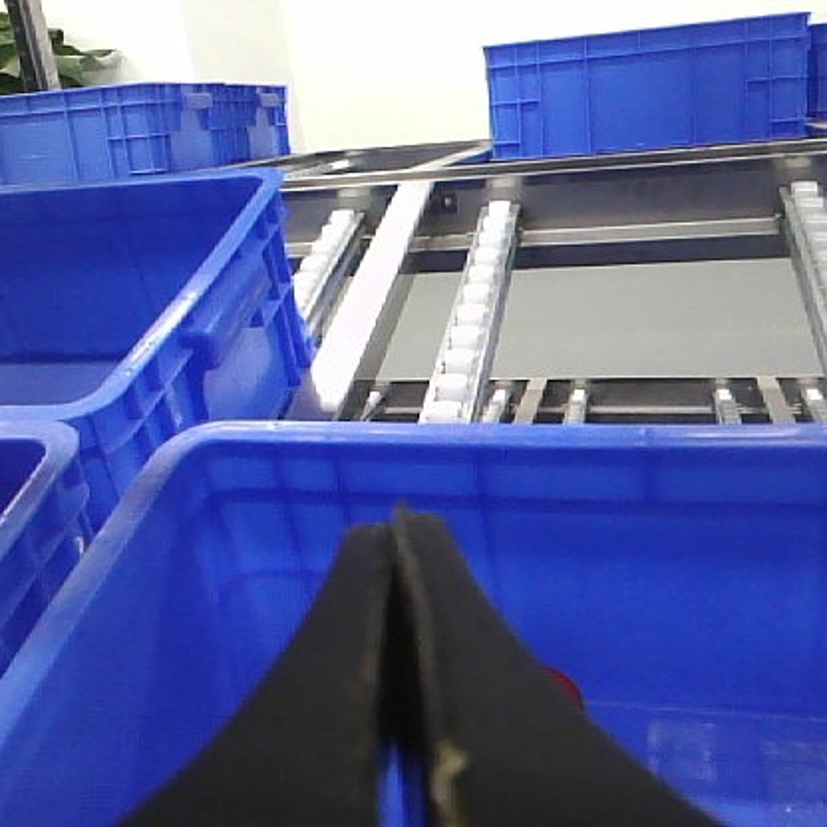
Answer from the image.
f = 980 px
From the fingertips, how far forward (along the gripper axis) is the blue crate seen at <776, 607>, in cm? About 26.0 cm.
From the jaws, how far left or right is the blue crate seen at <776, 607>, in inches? Right 6.6 in.
